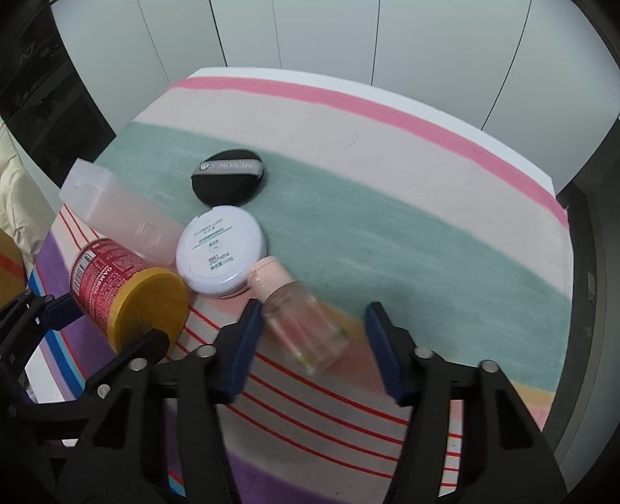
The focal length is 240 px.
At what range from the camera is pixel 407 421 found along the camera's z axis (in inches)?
3.82

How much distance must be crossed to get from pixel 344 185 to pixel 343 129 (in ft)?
0.21

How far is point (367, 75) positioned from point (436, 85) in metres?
0.28

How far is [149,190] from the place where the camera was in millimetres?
174

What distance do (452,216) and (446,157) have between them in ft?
0.21

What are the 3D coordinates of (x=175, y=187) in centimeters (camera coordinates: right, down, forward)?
(-11.3, -4.8, 17.3)

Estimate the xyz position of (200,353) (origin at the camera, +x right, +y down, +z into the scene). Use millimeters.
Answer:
(-38, 38, 70)

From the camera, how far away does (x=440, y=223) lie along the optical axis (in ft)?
0.48

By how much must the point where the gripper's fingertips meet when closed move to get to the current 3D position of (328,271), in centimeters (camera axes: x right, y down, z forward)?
(0.9, -2.1, 0.8)

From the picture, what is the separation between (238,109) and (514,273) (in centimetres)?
29.2

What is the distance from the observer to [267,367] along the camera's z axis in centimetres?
11.6

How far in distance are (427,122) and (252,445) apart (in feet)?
0.96

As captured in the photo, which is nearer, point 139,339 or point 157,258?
point 139,339

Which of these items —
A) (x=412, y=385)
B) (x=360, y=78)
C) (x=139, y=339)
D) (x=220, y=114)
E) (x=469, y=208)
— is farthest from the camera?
(x=360, y=78)

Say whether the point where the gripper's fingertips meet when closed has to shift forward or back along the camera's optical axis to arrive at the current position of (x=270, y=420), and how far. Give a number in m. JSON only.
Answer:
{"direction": "back", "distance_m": 0.027}

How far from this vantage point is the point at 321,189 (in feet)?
0.53

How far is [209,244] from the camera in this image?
0.13 m

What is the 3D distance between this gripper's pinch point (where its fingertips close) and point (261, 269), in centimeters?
3.6

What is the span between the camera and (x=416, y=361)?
0.07 m

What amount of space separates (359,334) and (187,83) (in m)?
0.39

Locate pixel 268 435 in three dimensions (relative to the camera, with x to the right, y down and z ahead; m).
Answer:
(-0.023, 0.104, 0.098)

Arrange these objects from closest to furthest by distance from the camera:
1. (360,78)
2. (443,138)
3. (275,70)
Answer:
1. (443,138)
2. (275,70)
3. (360,78)

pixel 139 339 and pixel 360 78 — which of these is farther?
pixel 360 78

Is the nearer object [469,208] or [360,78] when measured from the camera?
[469,208]

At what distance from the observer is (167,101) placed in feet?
0.82

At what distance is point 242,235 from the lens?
13.2 centimetres

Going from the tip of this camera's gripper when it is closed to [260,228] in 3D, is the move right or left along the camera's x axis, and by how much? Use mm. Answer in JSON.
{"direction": "left", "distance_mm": 30}
